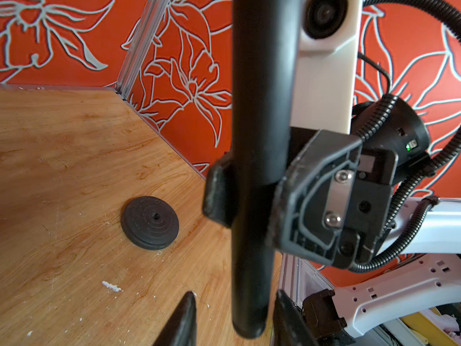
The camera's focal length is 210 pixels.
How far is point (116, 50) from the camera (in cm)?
61.3
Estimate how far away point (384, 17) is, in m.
0.465
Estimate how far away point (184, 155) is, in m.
0.743
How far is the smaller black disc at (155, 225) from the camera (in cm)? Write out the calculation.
Actual span ≈ 11.0 cm
Edges: (123, 209), (176, 236)
Span in the image = √((176 − 123)² + (236 − 209)²) = 59 px
Distance from the camera = focal length × actual span / span in the image = 210 × 11.0 / 59 = 39.2 cm
